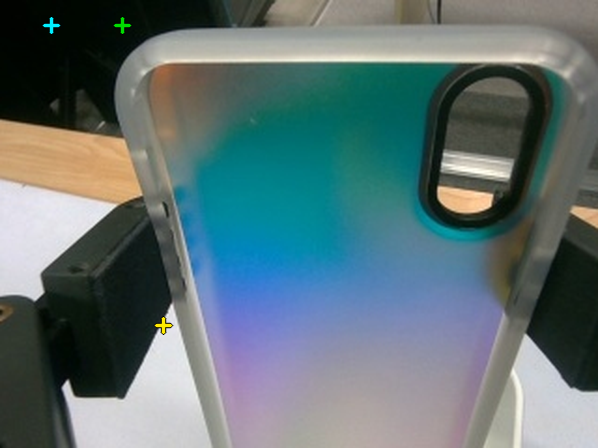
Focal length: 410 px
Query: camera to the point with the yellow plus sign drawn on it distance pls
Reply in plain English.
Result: It's 1.0 ft away.
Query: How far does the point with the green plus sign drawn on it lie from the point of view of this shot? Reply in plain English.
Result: Approximately 4.0 ft.
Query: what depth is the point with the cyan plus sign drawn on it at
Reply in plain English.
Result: Close to 4.2 ft.
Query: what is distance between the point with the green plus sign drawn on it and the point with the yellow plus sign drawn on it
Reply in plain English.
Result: approx 4.0 ft
